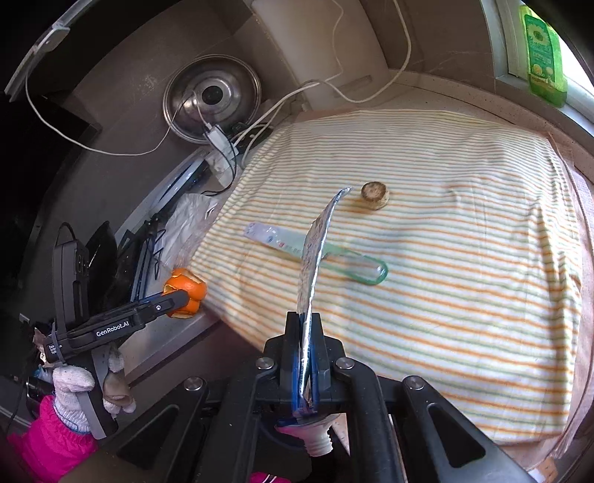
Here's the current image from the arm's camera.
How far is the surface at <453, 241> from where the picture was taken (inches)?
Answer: ~7 inches
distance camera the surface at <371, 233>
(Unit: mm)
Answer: ~241 millimeters
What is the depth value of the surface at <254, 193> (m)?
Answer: ~0.37 meters
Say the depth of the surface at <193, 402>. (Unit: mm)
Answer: ~56 millimeters
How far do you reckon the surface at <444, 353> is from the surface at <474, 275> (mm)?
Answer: ~75 millimeters
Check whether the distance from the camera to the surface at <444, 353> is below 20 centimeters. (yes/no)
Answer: Yes
